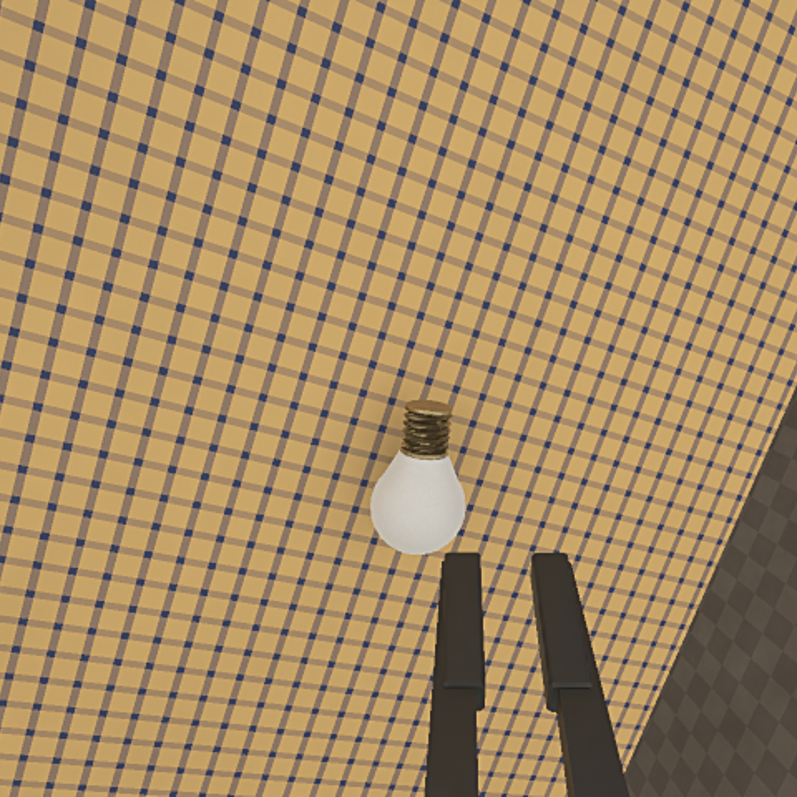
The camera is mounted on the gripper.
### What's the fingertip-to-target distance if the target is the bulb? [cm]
9.7

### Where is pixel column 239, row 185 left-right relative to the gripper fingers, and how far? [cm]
left: 7.9

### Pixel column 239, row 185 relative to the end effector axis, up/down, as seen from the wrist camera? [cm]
up: 4.3

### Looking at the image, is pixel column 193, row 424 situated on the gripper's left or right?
left

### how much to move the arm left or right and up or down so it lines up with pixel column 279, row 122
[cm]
left: 6.6 / up: 6.1

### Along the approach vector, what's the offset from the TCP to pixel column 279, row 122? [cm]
13.1

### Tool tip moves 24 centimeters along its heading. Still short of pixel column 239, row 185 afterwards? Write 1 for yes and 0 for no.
0

